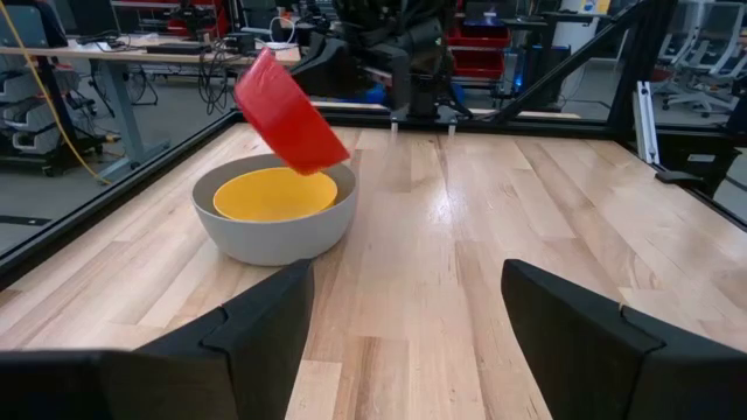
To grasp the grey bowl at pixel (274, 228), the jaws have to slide left.
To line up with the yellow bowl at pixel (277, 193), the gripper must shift left.
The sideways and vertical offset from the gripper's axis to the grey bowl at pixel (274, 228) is 0.10 m left and 0.06 m down.
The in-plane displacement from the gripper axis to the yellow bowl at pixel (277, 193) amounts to 0.12 m left and 0.06 m down.
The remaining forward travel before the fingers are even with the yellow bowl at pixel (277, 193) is 0.30 m.
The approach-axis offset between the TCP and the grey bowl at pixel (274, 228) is 0.19 m.
